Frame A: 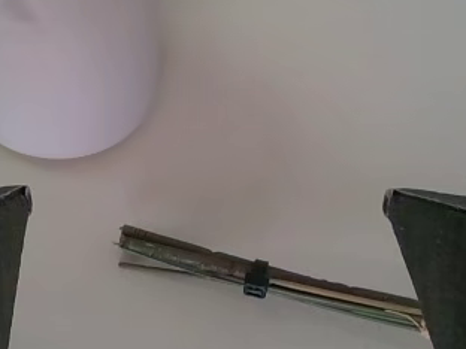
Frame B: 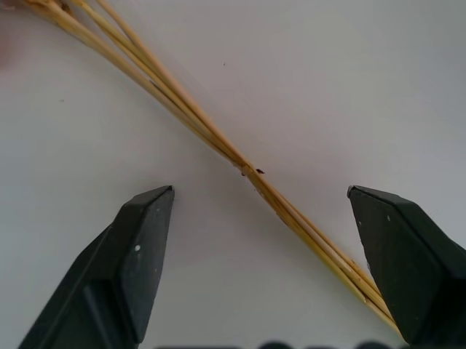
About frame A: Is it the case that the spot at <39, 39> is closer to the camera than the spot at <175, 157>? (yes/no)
yes
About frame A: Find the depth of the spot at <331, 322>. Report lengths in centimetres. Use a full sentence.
The photo places the spot at <331, 322> at a depth of 22.6cm.
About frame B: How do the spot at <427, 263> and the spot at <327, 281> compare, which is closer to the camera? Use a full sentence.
Of the spot at <427, 263> and the spot at <327, 281>, nearest the camera position is the spot at <427, 263>.
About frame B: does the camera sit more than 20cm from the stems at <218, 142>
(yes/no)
no
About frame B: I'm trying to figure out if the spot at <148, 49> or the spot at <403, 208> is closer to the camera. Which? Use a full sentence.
Looking at the spot at <148, 49> and the spot at <403, 208>, what sits nearer the lens is the spot at <403, 208>.
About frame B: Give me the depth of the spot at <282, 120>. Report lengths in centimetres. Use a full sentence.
The z-distance from the camera to the spot at <282, 120> is 11.0cm.
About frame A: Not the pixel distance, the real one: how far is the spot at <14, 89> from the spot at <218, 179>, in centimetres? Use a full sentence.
A string stretched from the spot at <14, 89> to the spot at <218, 179> would measure 9.1cm.
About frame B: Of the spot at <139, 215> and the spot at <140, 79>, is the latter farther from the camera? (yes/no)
yes
